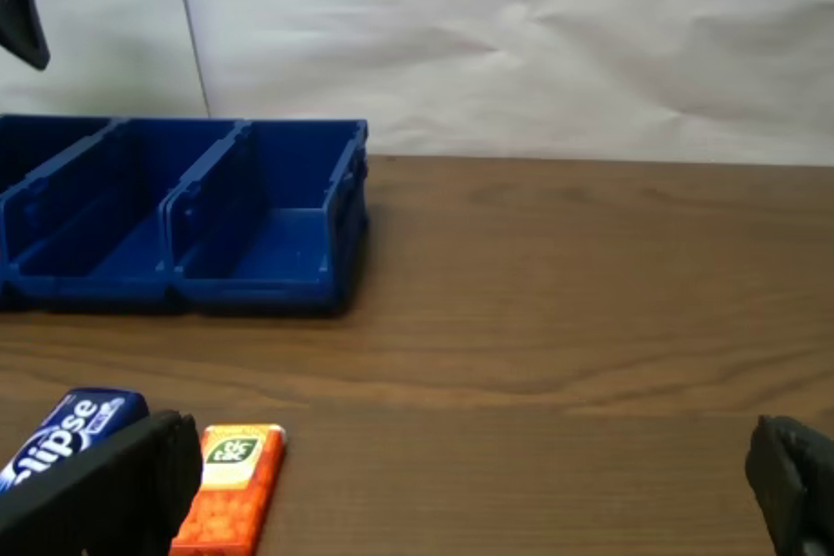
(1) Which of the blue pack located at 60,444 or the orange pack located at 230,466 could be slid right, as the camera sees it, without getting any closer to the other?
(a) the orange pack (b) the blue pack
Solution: (a) the orange pack
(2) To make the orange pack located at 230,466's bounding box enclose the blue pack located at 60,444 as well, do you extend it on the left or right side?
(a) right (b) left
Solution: (b) left
